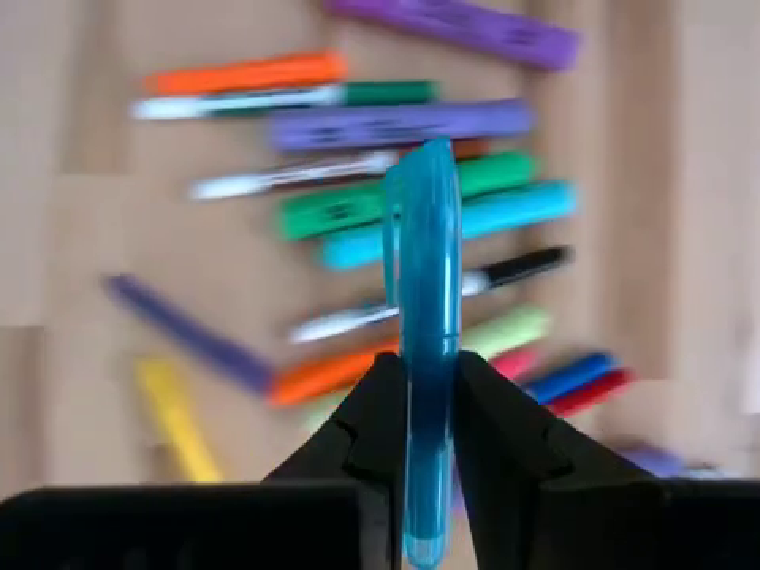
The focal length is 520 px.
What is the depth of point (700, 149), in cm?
26.6
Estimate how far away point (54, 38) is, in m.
0.232
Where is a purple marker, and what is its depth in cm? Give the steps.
Pixel: (344, 127)
Edges: (269, 131), (532, 118)
Apparent size = sqrt((532 - 269)^2 + (131 - 118)^2) = 263 px
Real size: about 12.6 cm
Depth = focal length * real size / apparent size = 520 * 12.6 / 263 = 24.9 cm
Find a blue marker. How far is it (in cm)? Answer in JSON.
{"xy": [543, 200], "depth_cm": 24.4}
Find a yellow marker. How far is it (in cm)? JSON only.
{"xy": [160, 382], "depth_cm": 24.0}
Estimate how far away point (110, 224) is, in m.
0.238
